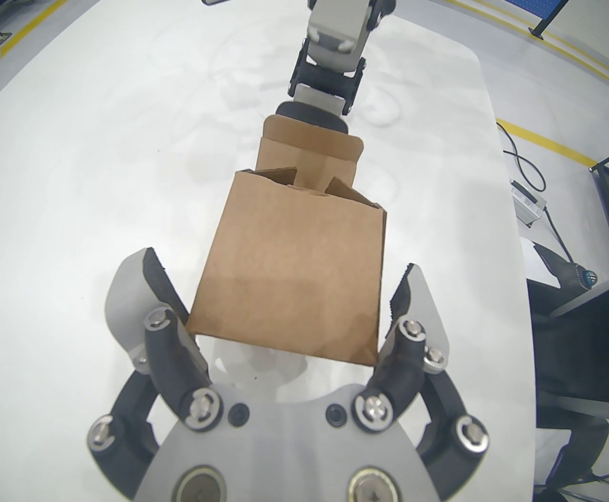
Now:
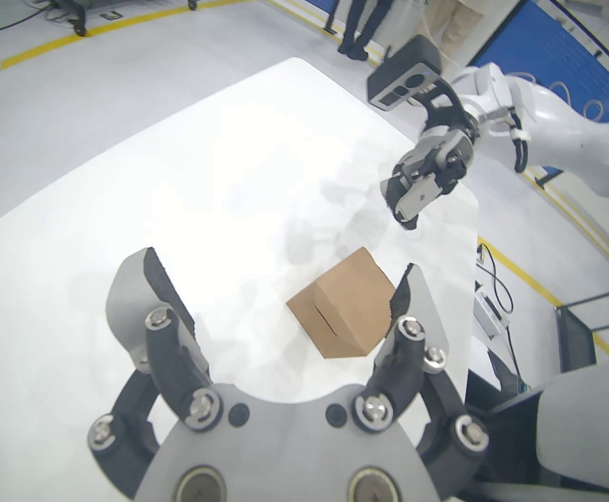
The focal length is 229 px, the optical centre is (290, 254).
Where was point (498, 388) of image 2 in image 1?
[557, 285]
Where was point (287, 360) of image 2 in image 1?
hidden
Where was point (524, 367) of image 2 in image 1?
[573, 246]
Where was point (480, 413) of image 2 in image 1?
[541, 321]
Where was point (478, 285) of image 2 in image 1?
[505, 172]
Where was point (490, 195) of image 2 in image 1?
[487, 62]
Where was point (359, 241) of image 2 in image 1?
hidden
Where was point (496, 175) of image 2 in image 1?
[487, 37]
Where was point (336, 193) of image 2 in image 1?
[255, 102]
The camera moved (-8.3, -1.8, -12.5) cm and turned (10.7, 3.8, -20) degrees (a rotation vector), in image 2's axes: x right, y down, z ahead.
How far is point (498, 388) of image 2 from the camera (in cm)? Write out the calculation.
In image 1: (557, 285)
Lens distortion: too large to triangulate
Estimated depth: about 61.2 cm
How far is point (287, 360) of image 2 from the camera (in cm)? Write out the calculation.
In image 1: hidden, so can't triangulate
Estimated depth: about 25.1 cm
